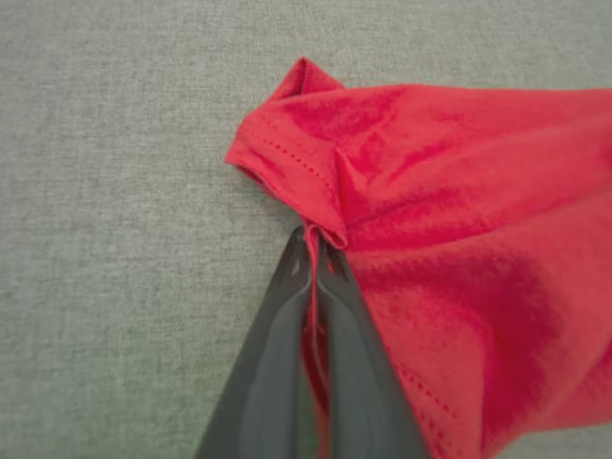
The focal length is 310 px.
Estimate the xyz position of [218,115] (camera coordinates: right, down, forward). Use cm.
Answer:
(-3.2, -4.2, 11.1)

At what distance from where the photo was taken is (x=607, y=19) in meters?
0.16

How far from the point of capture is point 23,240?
9.1cm

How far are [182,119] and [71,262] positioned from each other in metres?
0.06

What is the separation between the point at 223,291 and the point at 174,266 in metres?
0.02

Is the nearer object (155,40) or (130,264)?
(130,264)

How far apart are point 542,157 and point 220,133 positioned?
116 mm

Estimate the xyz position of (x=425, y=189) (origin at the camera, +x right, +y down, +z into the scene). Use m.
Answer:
(0.039, -0.013, 0.101)

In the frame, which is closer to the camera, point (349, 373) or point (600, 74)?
point (349, 373)

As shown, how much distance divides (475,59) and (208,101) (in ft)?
0.39

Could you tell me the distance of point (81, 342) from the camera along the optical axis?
0.09 meters

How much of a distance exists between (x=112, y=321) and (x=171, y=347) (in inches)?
0.72

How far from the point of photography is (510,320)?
0.302 feet

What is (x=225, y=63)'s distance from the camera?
11.9 centimetres

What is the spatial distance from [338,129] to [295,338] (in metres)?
0.07

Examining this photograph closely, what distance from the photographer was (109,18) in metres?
0.12

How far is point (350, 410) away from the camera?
5.6 cm

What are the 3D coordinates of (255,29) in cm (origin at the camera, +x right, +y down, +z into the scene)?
(-2.1, -8.5, 12.7)

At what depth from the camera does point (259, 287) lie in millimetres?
94

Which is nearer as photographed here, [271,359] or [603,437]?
[271,359]

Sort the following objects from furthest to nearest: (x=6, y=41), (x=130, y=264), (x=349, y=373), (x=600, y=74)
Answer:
1. (x=600, y=74)
2. (x=6, y=41)
3. (x=130, y=264)
4. (x=349, y=373)

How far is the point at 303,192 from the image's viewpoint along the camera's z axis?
96mm

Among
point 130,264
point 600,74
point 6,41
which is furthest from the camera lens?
point 600,74
